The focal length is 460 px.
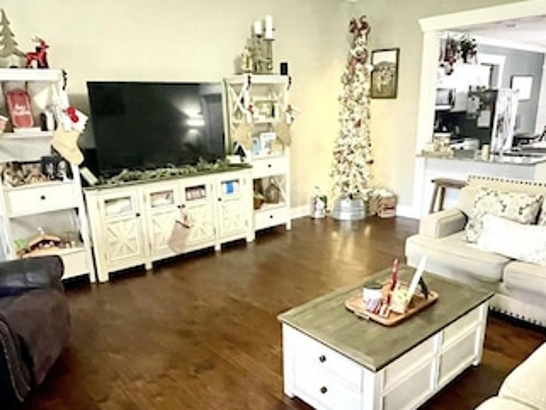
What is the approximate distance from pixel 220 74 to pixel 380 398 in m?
3.81

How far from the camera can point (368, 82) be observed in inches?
222

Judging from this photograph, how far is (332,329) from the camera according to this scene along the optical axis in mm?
2007

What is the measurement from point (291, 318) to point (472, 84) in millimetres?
7213

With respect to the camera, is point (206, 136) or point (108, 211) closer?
point (108, 211)

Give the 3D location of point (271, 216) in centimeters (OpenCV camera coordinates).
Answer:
(-1, 15, 504)

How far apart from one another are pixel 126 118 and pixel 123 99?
0.51 feet

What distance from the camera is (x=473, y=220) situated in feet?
10.6

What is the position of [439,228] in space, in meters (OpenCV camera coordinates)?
(1.22, 0.18, 3.29)

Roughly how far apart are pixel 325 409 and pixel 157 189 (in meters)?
2.59

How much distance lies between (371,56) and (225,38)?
6.39 ft

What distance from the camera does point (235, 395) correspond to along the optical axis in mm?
2274

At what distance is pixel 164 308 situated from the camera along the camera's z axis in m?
3.29

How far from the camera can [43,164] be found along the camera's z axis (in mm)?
3697

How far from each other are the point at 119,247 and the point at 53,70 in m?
1.46

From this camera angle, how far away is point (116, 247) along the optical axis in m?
3.88

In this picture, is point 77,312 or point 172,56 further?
point 172,56

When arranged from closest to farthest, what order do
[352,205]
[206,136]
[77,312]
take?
[77,312]
[206,136]
[352,205]

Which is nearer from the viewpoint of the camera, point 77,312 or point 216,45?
point 77,312

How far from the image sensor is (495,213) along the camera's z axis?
313 centimetres

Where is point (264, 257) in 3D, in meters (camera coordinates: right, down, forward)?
(-0.08, 0.51, 4.30)

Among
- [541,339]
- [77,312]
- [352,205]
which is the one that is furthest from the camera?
[352,205]

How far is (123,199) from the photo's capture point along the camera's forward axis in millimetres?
3891
